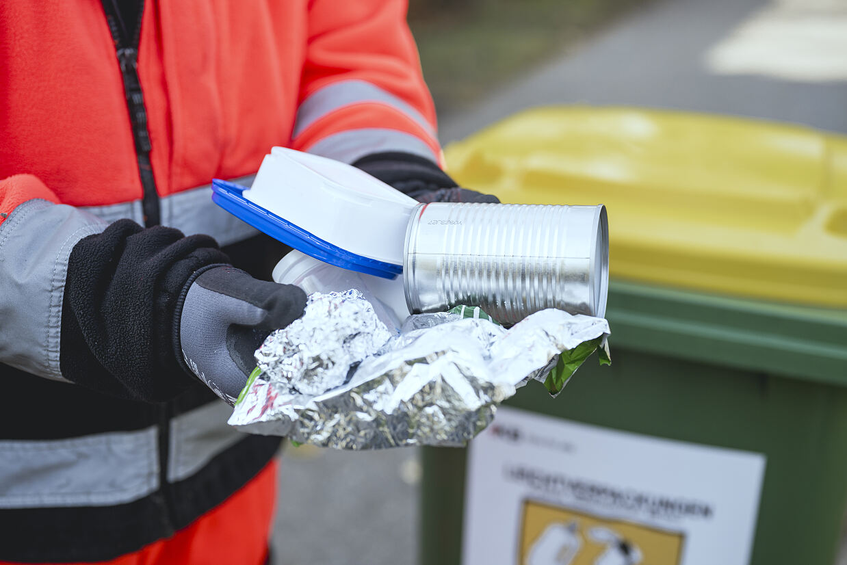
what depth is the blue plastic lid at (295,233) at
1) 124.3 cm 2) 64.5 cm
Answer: 2
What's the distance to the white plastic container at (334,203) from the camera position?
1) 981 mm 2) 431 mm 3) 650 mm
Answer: 3
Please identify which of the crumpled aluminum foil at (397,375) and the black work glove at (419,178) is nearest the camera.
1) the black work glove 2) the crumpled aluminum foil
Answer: 2
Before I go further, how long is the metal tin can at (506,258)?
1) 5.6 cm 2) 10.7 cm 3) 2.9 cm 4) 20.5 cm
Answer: 2
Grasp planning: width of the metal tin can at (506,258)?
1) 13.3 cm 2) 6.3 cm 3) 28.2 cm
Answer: 2
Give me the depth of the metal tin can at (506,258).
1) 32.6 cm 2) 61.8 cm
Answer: 2
